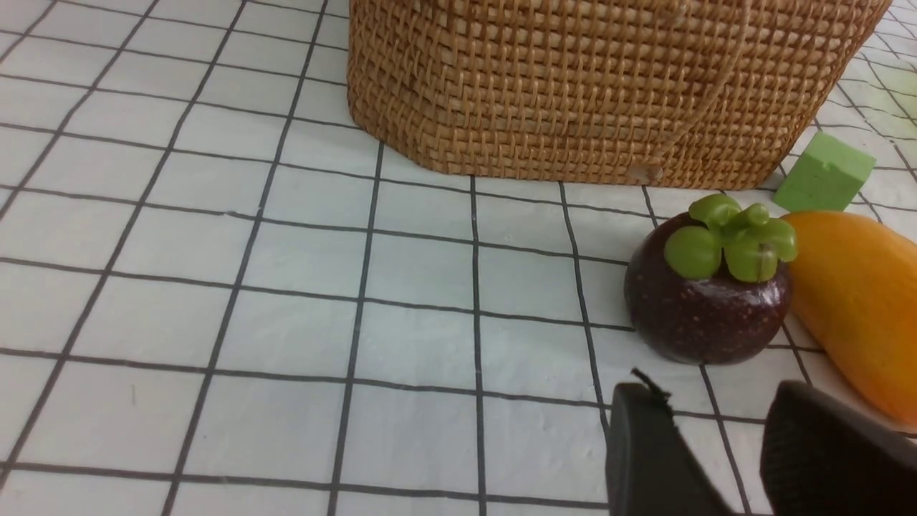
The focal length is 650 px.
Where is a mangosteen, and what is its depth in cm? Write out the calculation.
Position in the image: (708, 284)
Endpoints: (692, 363), (727, 196)
Span in the image = sqrt((727 - 692)^2 + (363 - 196)^2) = 171 px
True span ≈ 6.9 cm
Depth = focal length * true span / span in the image = 650 * 6.9 / 171 = 26.2 cm
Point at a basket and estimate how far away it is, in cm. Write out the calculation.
Position in the image: (635, 92)
Endpoints: (347, 94), (827, 94)
Span in the image = 827 - 347 = 480 px
True span ≈ 24.7 cm
Depth = focal length * true span / span in the image = 650 * 24.7 / 480 = 33.4 cm
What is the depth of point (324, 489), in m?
0.211
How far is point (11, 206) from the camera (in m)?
0.266
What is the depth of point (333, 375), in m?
0.241
